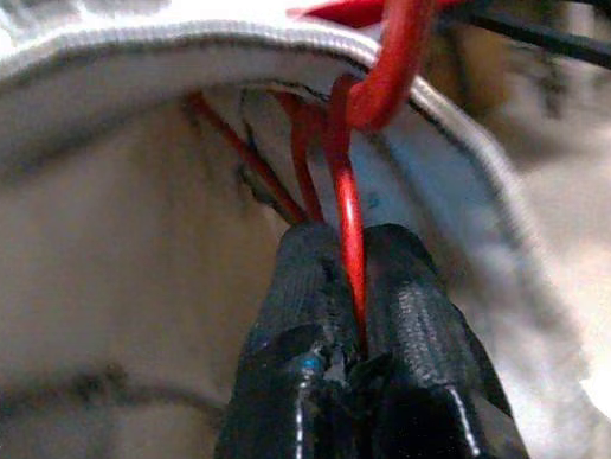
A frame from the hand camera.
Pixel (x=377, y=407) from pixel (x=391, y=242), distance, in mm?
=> 29 mm
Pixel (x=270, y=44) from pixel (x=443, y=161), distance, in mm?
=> 37 mm
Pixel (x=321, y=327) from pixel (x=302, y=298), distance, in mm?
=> 6 mm
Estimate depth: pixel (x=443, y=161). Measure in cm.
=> 8.4 cm
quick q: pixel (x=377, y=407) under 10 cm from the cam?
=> yes
